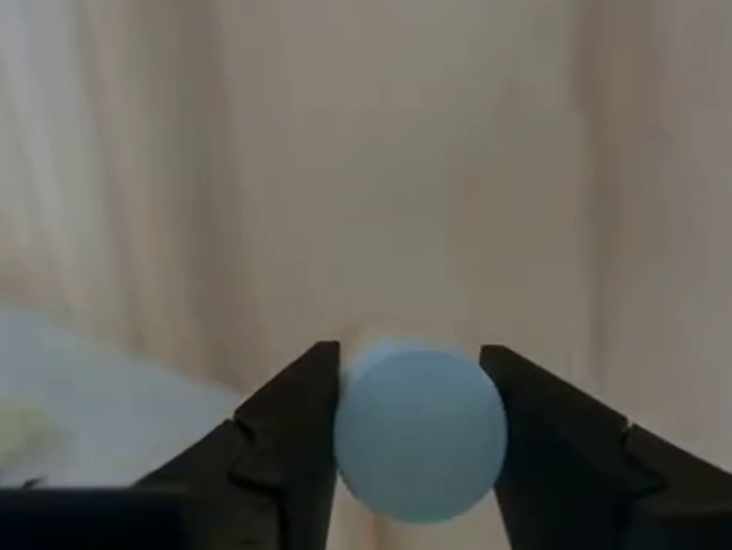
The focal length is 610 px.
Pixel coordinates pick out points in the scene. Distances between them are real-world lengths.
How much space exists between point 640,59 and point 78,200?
0.189 metres

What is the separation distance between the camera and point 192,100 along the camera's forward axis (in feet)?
0.656

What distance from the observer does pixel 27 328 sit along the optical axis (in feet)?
0.757

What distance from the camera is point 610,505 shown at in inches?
2.44

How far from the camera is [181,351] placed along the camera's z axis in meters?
0.221

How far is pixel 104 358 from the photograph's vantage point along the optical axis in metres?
0.228

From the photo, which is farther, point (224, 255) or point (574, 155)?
point (224, 255)

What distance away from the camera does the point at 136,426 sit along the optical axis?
0.766 ft

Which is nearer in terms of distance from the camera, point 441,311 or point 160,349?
point 441,311

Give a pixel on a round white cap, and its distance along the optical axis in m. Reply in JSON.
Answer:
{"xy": [416, 436], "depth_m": 0.086}

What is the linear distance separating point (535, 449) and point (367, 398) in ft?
0.077

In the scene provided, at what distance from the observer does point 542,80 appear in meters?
0.179

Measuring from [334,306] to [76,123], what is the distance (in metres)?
0.109

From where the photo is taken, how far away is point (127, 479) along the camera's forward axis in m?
0.242

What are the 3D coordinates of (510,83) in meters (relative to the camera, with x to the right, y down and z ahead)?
(0.043, -0.057, 0.181)

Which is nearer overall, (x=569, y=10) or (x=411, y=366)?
(x=411, y=366)

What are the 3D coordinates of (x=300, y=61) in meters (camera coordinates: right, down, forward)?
(-0.021, -0.067, 0.191)

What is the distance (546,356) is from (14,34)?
0.211m
